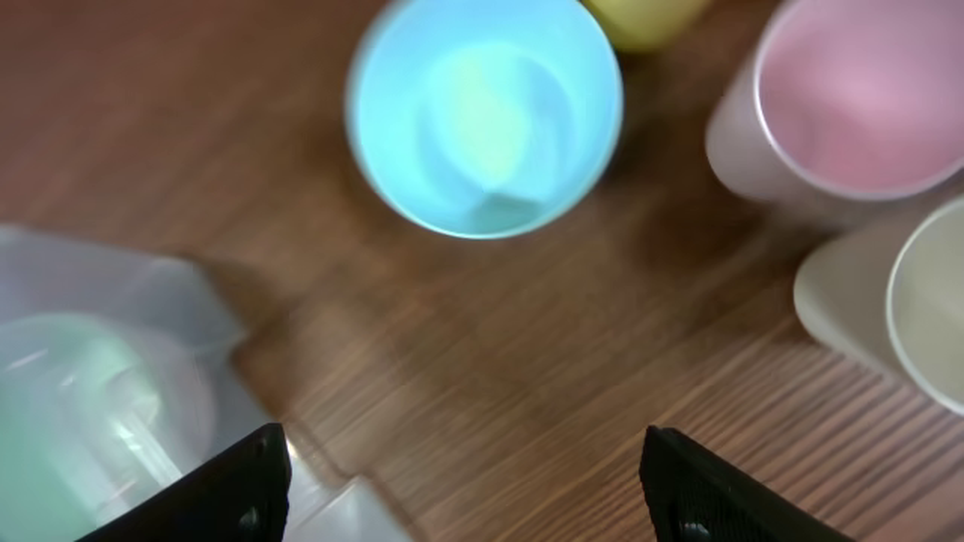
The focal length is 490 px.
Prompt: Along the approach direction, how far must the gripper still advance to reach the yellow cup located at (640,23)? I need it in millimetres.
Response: ~187 millimetres

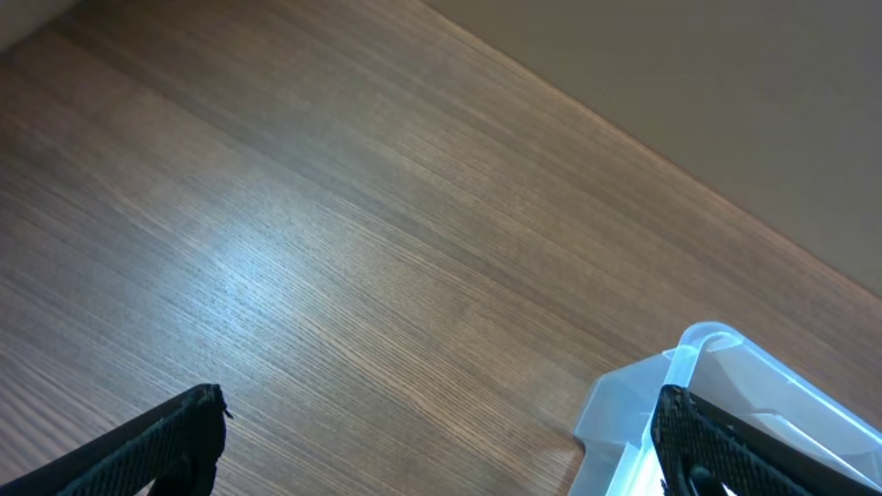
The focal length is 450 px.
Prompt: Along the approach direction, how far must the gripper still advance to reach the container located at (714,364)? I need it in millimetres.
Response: ~171 millimetres

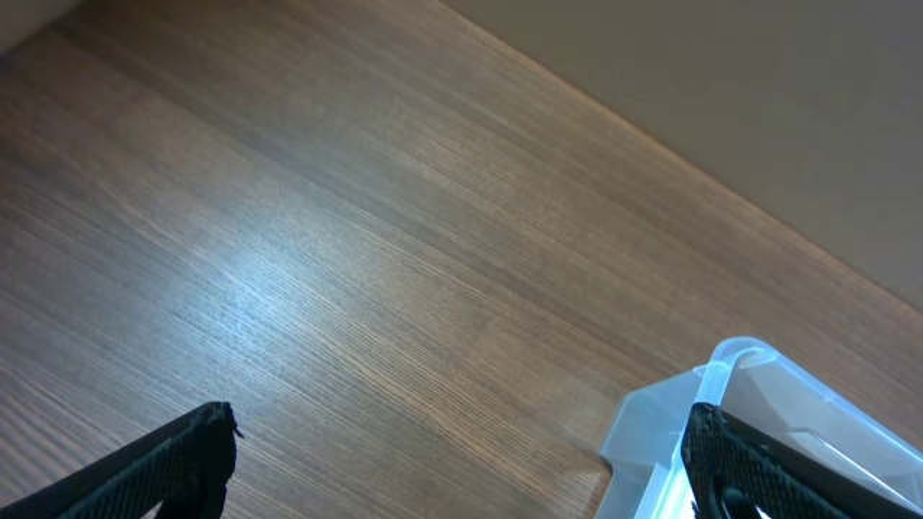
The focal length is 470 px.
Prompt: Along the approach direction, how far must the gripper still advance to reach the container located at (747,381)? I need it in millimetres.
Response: ~171 millimetres

